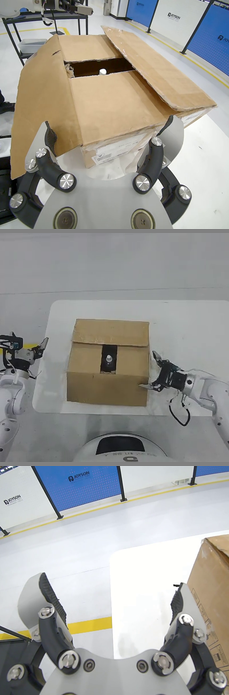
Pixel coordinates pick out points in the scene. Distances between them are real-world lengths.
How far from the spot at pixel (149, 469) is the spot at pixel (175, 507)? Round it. That's roughly 1.0 m.
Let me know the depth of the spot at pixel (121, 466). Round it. 2.2 m.
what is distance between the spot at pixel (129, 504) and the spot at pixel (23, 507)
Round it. Estimated: 2.2 m.
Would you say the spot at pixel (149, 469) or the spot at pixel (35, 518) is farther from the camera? The spot at pixel (35, 518) is further.
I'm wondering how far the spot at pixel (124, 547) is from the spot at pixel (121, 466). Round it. About 1.7 m apart.
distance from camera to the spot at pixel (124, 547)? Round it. It's about 1.6 m away.
